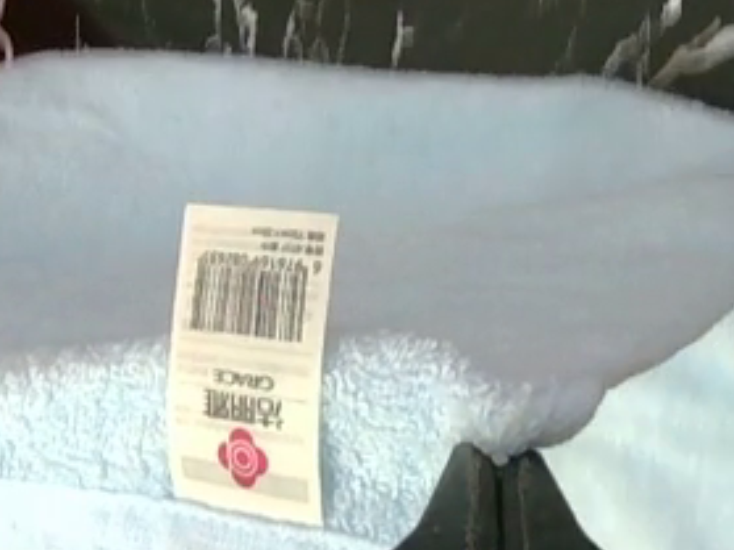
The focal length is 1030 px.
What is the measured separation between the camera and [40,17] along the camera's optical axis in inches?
18.82

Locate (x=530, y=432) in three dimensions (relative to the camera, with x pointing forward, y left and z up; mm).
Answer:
(147, -24, -23)

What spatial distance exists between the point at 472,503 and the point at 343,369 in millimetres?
50

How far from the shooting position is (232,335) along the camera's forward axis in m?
0.169

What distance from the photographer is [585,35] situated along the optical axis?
34.5 cm

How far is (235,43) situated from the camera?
0.422m

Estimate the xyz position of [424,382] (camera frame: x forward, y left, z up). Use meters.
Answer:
(0.155, -0.009, -0.016)

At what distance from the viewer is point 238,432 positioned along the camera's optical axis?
17.1cm

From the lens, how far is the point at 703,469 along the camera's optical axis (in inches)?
11.95

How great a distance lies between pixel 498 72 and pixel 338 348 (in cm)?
22.1

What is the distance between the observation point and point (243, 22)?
42.0 centimetres

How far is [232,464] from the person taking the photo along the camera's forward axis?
0.568 ft

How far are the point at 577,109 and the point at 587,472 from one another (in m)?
0.112

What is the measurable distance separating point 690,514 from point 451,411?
183 mm

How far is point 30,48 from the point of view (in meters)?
0.481

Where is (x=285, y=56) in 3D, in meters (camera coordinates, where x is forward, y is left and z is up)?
(0.409, 0.030, 0.083)
